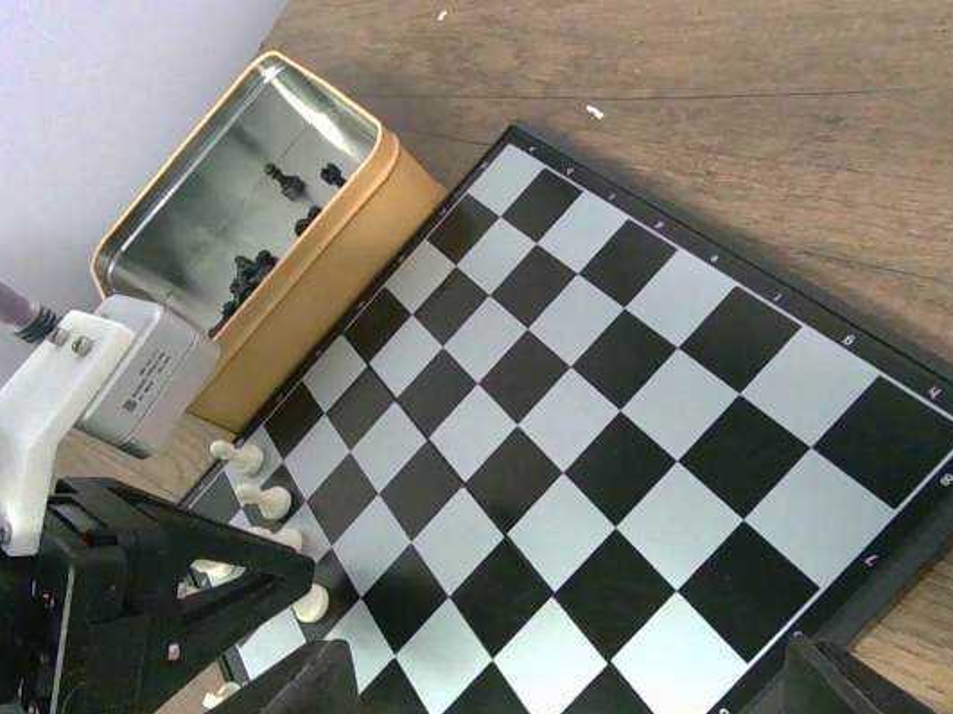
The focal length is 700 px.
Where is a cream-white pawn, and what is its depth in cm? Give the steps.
Position in the image: (246, 458)
Edges: (213, 454), (262, 461)
Size in pixels = √((262 − 213)² + (461 − 454)²) = 49 px
Physical size ≈ 2.3 cm
Depth = focal length × physical size ÷ size in pixels = 700 × 2.3 ÷ 49 = 32.9 cm
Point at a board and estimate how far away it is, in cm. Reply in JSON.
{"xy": [593, 456], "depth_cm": 26.1}
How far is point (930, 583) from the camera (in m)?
0.208
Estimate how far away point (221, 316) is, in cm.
44.1
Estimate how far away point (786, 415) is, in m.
0.232
